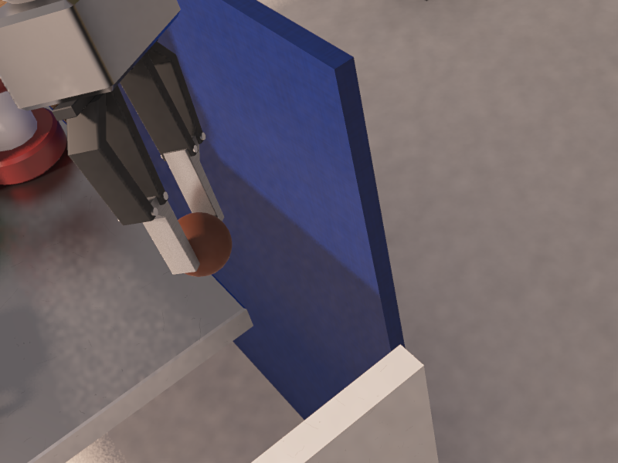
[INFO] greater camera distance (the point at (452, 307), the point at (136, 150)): The point at (452, 307).
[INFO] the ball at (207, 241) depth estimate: 471 mm.
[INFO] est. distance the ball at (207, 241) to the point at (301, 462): 138 mm.
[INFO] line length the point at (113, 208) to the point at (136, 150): 33 mm.
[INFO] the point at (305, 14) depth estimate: 2636 mm.
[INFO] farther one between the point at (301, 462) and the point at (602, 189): The point at (602, 189).
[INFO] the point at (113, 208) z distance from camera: 424 mm.
